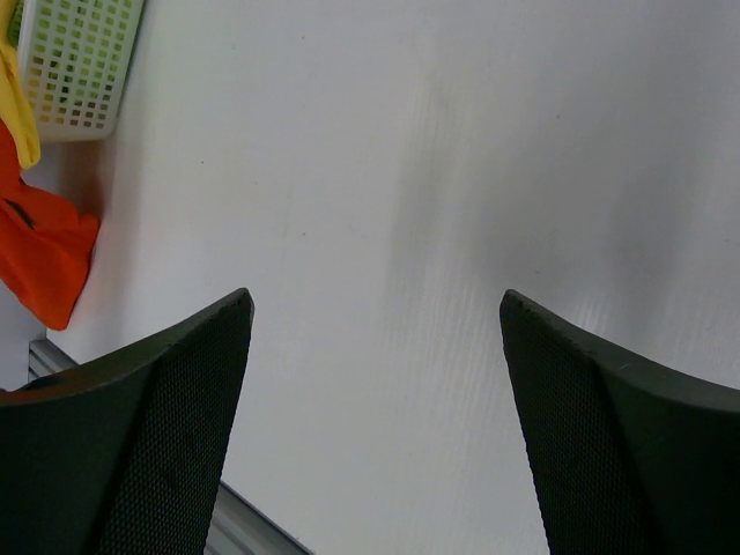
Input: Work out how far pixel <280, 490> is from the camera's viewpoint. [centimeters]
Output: ~34.7 cm
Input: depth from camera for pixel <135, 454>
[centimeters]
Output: ~8.2 cm
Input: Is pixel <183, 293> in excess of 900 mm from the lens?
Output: no
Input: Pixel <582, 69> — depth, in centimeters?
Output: ~23.6 cm
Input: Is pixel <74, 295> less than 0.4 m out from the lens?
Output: no
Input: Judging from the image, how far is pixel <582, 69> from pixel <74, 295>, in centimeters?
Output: ~58.9 cm
